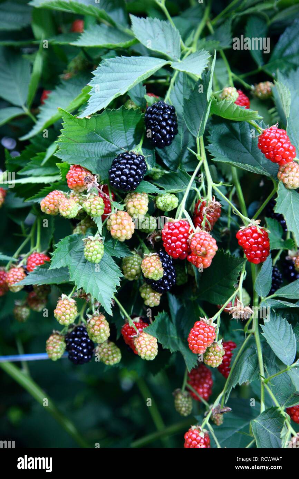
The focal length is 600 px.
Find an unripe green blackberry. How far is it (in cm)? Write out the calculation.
Position in the image: (66, 311)
Edges: (65, 325), (66, 294)
Span in pixels = sqrt((66 - 65)^2 + (325 - 294)^2) = 31 px
Real span ≈ 1.8 cm
Distance = focal length * real span / span in pixels = 600 * 1.8 / 31 = 34.8 cm
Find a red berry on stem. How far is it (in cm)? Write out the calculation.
Position in the image: (254, 243)
Edges: (246, 227), (263, 262)
Span in pixels = sqrt((263 - 246)^2 + (262 - 227)^2) = 39 px
Real span ≈ 2.2 cm
Distance = focal length * real span / span in pixels = 600 * 2.2 / 39 = 33.8 cm
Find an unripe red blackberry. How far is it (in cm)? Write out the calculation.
Position in the image: (201, 336)
Edges: (194, 352), (209, 319)
Span in pixels = sqrt((209 - 194)^2 + (352 - 319)^2) = 36 px
Real span ≈ 2.0 cm
Distance = focal length * real span / span in pixels = 600 * 2.0 / 36 = 33.3 cm
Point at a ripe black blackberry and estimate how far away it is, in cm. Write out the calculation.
Position in the image: (161, 123)
Edges: (158, 101), (164, 146)
Span in pixels = sqrt((164 - 158)^2 + (146 - 101)^2) = 45 px
Real span ≈ 2.6 cm
Distance = focal length * real span / span in pixels = 600 * 2.6 / 45 = 34.7 cm
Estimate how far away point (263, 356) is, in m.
0.363
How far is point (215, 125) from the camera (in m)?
0.367
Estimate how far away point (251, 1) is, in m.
0.434
